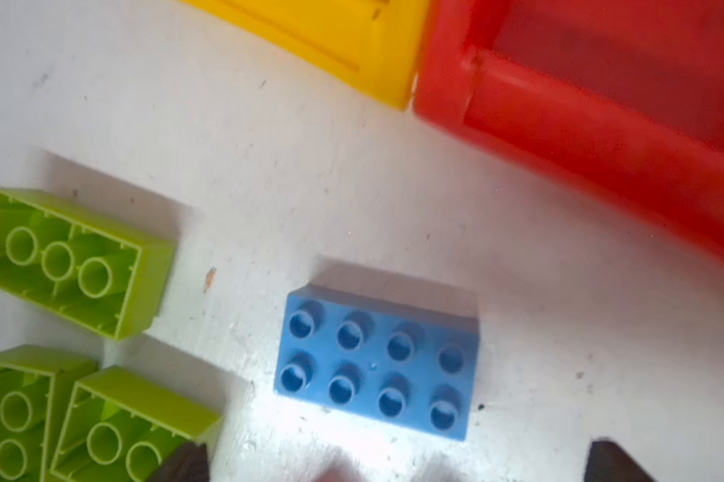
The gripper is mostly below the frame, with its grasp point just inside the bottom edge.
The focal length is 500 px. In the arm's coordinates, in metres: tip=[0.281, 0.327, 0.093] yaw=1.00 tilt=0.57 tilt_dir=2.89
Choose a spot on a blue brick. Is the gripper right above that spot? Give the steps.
Blue brick: pixel (376, 359)
Where the gripper would land: (426, 373)
Gap right in the picture ≈ -0.016 m
Gap up in the picture ≈ 0.004 m
Picture right, in the arm's axes = (cos(yaw), sin(yaw)) = (cos(1.00), sin(1.00)) = (0.540, 0.841)
Picture up, in the arm's axes = (-sin(yaw), cos(yaw)) = (-0.841, 0.540)
Move = gap right × picture right + gap up × picture up = -0.016 × (0.540, 0.841) + 0.004 × (-0.841, 0.540) = (-0.012, -0.011) m
New position = tip + move = (0.281, 0.327) + (-0.012, -0.011) = (0.269, 0.316) m
Distance to move = √((-0.012)² + (-0.011)²) = 0.016 m
Lined up (within 0.02 m)? 0.016 < 0.02, so yes
